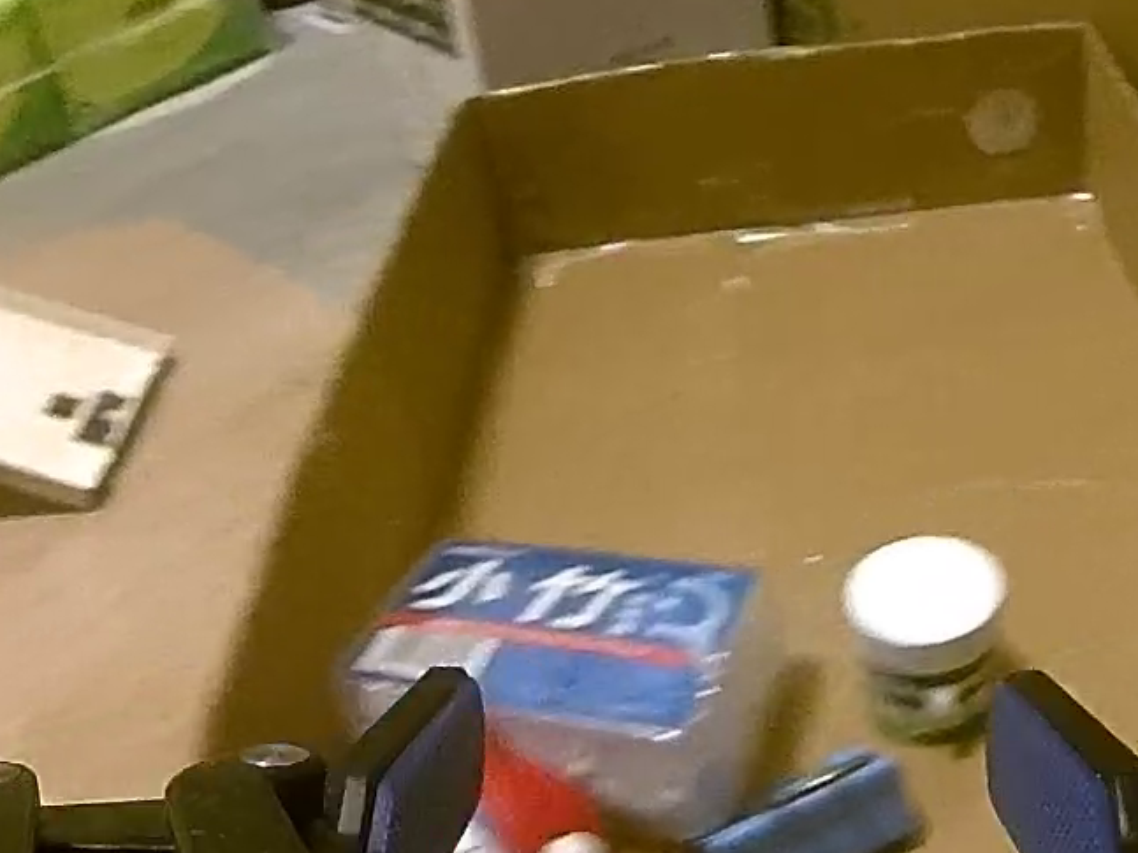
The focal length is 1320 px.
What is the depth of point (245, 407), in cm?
40.9
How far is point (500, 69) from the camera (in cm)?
45.8
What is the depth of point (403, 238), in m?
0.35
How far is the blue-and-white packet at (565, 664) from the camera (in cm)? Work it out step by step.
Actual size ≈ 8.2 cm
Endpoints: (386, 614), (762, 719)
Size in the image = √((762 − 386)² + (719 − 614)²) = 390 px
Depth = focal length × actual size / size in the image = 1320 × 8.2 / 390 = 27.8 cm
